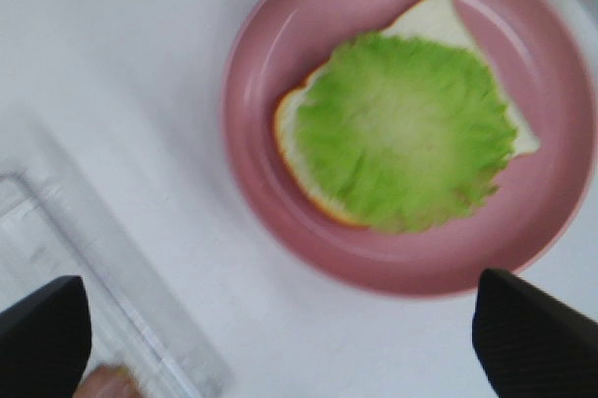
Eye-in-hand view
The white bread slice has a depth from the camera of 0.273 metres.
In this image, the white bread slice sits on the gripper's right.
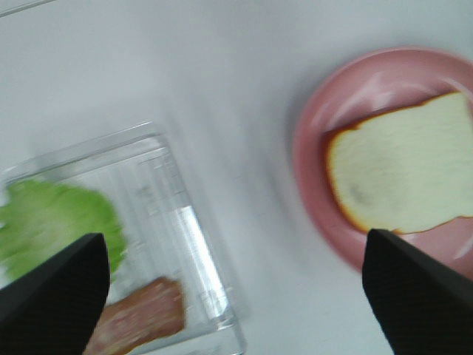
The bacon has a depth from the camera of 0.323 metres.
In this image, the white bread slice sits on the gripper's right.
